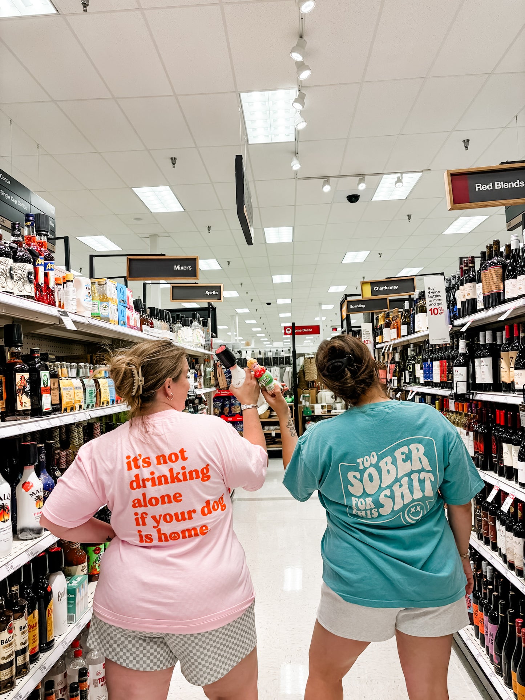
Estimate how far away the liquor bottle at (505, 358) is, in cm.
241.2
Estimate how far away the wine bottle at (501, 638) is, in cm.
227.9
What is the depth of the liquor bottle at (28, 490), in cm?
179.2
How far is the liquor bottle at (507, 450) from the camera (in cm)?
230.3
